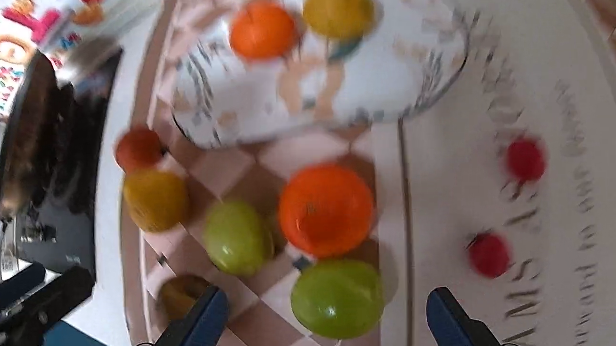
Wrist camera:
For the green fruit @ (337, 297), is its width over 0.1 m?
no
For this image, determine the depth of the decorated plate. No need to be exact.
0.21 m
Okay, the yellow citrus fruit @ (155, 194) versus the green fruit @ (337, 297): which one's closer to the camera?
the green fruit
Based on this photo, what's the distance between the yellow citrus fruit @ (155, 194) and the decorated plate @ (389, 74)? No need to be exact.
0.22 m
